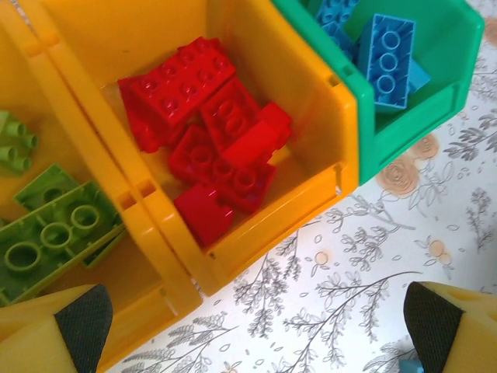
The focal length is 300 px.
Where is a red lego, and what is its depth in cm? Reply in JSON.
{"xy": [196, 162], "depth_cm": 19.4}
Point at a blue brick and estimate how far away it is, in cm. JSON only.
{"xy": [387, 38], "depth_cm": 22.0}
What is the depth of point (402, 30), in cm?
21.9
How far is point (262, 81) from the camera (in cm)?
21.1
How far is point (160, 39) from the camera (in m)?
0.218
